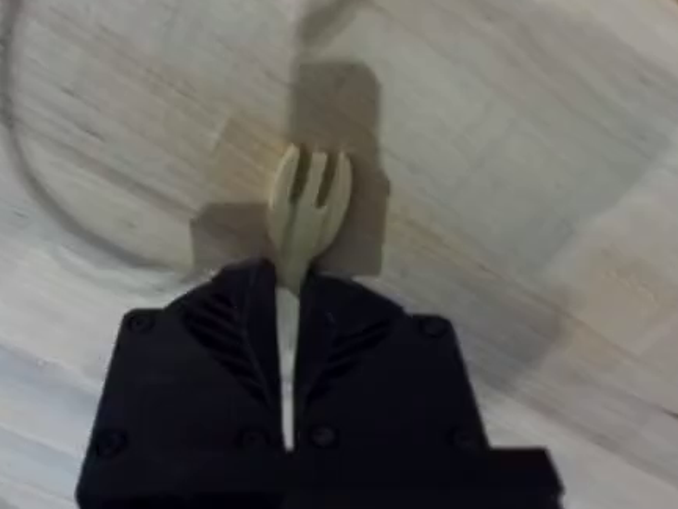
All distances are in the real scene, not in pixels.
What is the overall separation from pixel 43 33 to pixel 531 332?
195mm

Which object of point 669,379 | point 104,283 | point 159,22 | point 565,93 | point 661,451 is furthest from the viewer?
point 661,451

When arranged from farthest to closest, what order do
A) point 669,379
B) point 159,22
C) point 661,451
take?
point 661,451 > point 669,379 > point 159,22

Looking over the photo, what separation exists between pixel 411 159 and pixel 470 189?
22mm

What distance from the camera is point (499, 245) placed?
0.666ft

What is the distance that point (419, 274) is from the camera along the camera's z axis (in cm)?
20.8

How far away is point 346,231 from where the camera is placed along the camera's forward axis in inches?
7.83

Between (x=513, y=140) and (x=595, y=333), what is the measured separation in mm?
93

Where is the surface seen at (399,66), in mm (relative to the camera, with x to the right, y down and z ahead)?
(17, -53, 164)

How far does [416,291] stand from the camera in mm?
213

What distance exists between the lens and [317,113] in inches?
6.71

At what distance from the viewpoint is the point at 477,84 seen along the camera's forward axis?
169 mm

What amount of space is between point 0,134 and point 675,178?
0.694 feet

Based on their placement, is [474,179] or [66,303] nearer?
[474,179]

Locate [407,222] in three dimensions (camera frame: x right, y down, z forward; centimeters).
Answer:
(2.2, -1.1, 19.5)

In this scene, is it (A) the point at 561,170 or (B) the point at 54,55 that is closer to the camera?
(B) the point at 54,55

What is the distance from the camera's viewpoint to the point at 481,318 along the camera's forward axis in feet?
0.729

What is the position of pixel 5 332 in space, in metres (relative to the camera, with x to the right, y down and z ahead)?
(-0.131, 0.031, 0.215)

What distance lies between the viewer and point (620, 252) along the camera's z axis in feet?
0.679

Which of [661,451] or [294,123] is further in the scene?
[661,451]

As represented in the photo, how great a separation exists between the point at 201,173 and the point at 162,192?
0.050 feet

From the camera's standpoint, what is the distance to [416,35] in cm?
15.9
